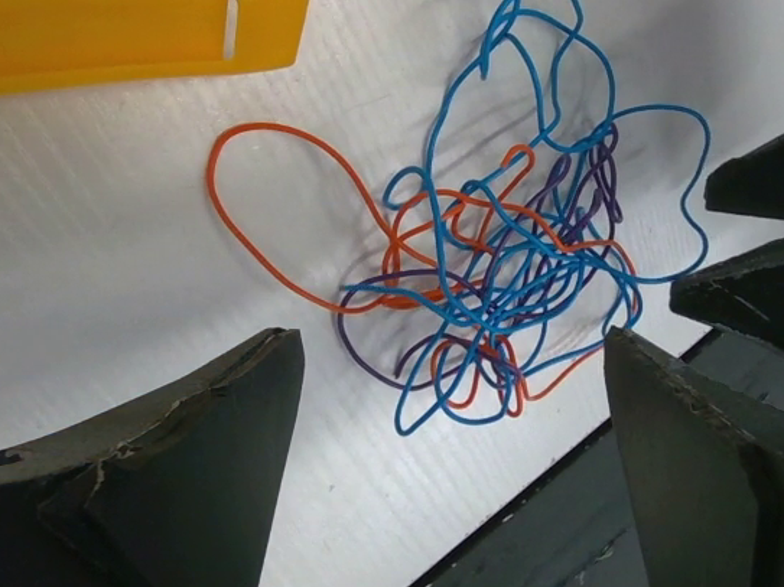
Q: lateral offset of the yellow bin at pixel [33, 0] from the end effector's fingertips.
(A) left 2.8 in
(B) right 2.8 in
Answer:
(A)
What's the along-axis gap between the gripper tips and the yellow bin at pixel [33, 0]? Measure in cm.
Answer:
2.0 cm
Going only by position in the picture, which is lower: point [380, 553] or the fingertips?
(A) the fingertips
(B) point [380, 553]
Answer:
(B)
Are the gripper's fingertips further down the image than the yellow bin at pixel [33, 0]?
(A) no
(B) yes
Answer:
(B)
